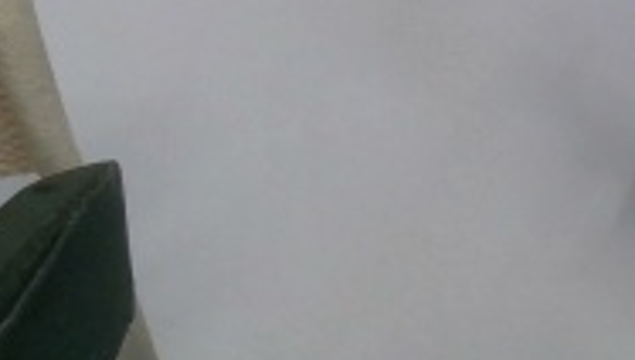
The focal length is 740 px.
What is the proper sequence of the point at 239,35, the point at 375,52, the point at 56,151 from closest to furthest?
the point at 56,151 → the point at 239,35 → the point at 375,52

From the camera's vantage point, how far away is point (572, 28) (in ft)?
1.585

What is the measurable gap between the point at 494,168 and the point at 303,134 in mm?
104

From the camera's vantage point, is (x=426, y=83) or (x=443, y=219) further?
(x=426, y=83)

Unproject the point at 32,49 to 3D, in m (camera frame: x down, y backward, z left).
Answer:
(-0.019, -0.109, 0.042)

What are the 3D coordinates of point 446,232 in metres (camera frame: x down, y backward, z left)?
(0.024, -0.337, -0.059)

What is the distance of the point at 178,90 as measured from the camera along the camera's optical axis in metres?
0.325

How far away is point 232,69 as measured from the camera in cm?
34.4

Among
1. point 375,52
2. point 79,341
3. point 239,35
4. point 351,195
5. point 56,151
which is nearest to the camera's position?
point 79,341

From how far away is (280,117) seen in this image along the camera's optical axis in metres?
0.339

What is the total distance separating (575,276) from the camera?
352 mm

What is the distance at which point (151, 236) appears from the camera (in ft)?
0.920

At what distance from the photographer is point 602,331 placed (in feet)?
1.113

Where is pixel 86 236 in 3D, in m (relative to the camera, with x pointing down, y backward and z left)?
(0.006, -0.086, 0.026)

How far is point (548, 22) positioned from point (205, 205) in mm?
290

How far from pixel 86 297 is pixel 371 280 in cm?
22.9

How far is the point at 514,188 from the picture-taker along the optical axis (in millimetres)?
371

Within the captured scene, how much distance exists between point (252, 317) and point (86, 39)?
142 millimetres

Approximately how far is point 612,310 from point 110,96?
0.251 m

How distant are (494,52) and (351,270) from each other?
0.193 meters

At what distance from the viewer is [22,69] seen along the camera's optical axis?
0.108 m

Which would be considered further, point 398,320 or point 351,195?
point 351,195

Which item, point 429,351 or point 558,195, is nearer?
point 429,351
